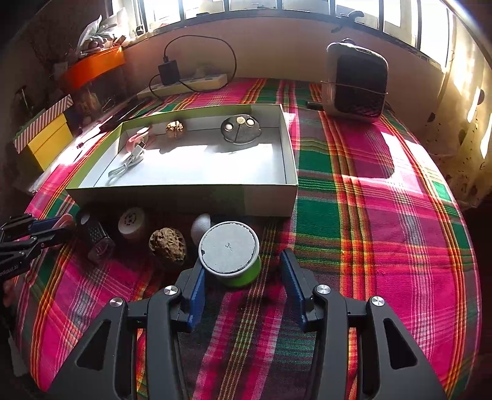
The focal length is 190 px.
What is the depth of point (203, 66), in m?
0.40
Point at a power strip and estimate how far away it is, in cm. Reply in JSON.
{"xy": [191, 82], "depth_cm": 38.0}
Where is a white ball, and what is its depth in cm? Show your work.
Pixel: (201, 224)
Edges: (191, 239), (208, 214)
Span in pixels = √((208 - 191)² + (239 - 214)²) = 30 px
Actual span ≈ 2.0 cm
Distance = focal length · actual span / span in pixels = 190 · 2.0 / 30 = 12.7 cm
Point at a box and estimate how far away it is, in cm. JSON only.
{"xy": [184, 191], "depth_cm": 13.1}
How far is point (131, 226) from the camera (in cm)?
13.0
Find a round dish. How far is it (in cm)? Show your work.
Pixel: (241, 129)
Edges: (221, 133), (260, 125)
Span in pixels = √((260 - 221)² + (133 - 125)²) = 40 px
Actual span ≈ 4.6 cm
Distance = focal length · actual span / span in pixels = 190 · 4.6 / 40 = 21.8 cm
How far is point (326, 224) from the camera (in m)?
0.14
